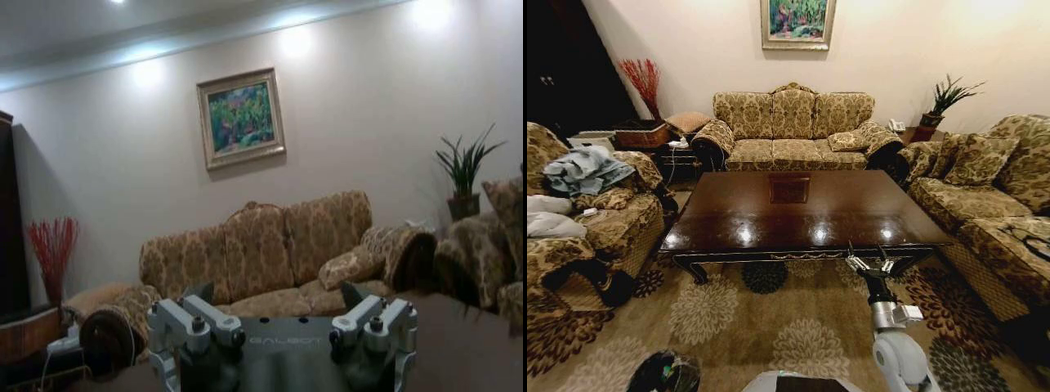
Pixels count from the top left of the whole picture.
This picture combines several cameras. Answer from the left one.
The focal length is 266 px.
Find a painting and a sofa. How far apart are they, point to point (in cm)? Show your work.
Painting: at (241, 116), depth: about 266.7 cm
Sofa: at (270, 253), depth: about 226.4 cm
Difference in the image plane: about 101.2 cm
Depth difference = 266.7 - 226.4 = 40.3 cm
Total distance = sqrt(difference in the image plane^2 + depth difference^2) = sqrt(101.2^2 + 40.3^2) = 108.9 cm
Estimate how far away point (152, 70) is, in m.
2.67
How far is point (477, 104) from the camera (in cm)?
272.5
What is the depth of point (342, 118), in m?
2.69
